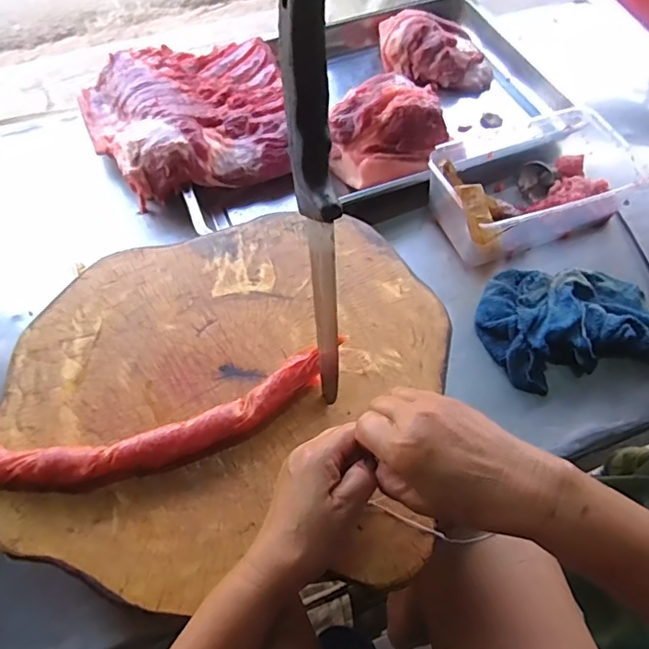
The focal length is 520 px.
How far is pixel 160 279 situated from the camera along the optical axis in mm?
540

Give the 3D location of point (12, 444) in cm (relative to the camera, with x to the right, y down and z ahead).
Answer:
(-26.3, 10.2, 43.9)

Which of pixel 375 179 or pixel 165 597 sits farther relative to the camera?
pixel 375 179

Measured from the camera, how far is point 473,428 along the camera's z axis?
32.6cm

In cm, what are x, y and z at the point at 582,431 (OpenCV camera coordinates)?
(28.0, 11.6, 54.5)

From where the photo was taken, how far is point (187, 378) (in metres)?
0.478

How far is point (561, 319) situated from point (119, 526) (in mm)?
490

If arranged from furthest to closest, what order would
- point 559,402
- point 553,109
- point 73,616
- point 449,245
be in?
point 553,109 > point 449,245 > point 559,402 > point 73,616

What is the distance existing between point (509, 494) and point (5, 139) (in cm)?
85.8

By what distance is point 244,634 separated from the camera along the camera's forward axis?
1.044 feet

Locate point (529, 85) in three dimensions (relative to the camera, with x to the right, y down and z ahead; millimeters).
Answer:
(324, -377, 826)

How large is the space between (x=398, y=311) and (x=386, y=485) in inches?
8.35

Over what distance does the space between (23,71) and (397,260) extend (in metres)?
2.481

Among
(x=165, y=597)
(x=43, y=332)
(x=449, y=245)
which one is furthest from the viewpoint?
(x=449, y=245)

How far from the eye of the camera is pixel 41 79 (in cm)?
224.0

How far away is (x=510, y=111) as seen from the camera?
2.733 feet

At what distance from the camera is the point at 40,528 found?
1.326 feet

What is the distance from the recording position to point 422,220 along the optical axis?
2.337ft

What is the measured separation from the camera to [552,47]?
0.990 metres

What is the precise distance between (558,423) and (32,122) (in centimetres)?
86.6

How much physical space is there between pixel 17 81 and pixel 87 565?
248.9 centimetres

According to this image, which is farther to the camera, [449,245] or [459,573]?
[449,245]

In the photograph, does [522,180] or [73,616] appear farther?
[522,180]
